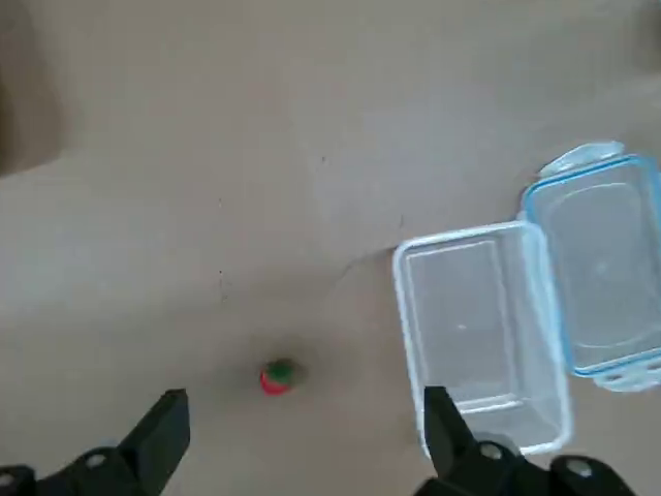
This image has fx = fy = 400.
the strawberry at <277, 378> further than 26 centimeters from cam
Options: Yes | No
Yes

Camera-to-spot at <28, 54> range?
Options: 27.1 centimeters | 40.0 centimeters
40.0 centimeters

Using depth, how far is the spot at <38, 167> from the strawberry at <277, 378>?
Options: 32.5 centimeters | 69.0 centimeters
32.5 centimeters

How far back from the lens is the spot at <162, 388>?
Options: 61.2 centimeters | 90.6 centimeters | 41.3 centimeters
41.3 centimeters

